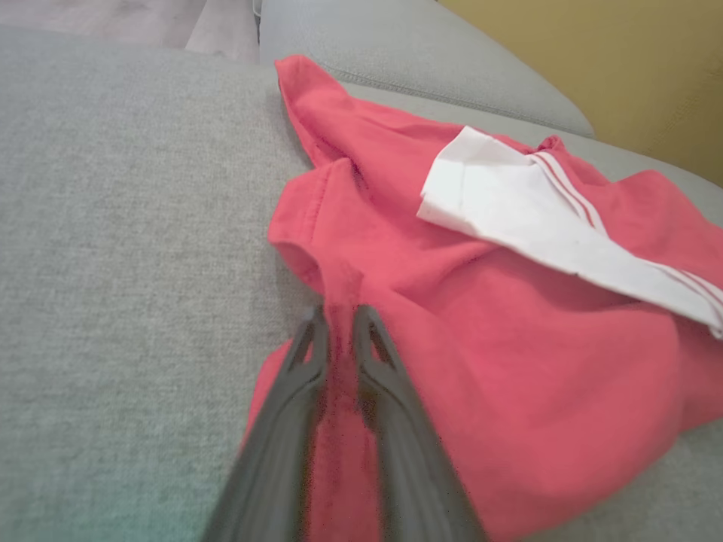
Point x=604, y=108 or the cloth at pixel x=498, y=339, which one's closer?
The cloth at pixel x=498, y=339 sits closer.

How far is point x=654, y=287 from where the picture was taken?
The depth is 0.144 metres.

distance from camera to point x=653, y=355?
I'd estimate 0.124 metres.

